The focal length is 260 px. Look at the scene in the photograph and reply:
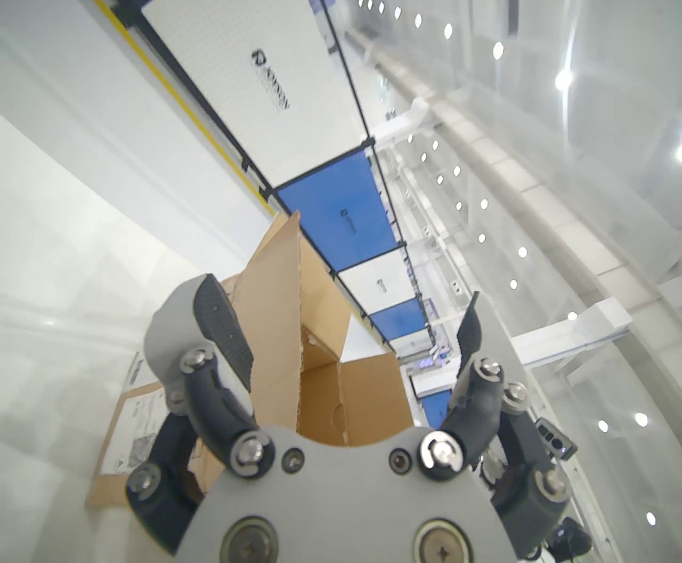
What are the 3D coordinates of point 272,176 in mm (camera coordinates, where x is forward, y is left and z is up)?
(2362, 712, 987)

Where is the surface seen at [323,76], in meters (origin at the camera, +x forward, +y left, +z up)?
(1.824, 0.184, 1.514)

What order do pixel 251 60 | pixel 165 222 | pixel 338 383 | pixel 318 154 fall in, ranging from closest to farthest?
pixel 338 383, pixel 165 222, pixel 251 60, pixel 318 154

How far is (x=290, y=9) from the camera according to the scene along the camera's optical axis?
149.5 centimetres

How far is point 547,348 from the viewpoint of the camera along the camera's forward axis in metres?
6.142

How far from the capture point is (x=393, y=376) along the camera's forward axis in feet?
1.703

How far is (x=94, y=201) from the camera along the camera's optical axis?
1.062 ft

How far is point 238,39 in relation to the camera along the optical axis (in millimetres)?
1567

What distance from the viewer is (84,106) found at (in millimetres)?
1014

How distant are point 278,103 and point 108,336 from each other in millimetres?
2178

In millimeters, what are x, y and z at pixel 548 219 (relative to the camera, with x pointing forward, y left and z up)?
(6749, -5466, 1681)

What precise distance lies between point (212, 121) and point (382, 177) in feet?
5.215

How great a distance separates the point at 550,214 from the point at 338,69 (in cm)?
755.5

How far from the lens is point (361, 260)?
3551 millimetres

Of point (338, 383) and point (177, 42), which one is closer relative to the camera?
point (338, 383)

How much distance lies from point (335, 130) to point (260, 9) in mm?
909

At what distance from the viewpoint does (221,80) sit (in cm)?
172.3

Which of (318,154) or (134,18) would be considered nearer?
(134,18)

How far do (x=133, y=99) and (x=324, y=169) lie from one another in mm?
1472

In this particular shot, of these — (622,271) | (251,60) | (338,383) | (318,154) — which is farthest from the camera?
(622,271)

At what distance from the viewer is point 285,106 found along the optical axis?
193.3 centimetres

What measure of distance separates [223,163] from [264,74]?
0.707 m

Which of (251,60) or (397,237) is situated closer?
(251,60)
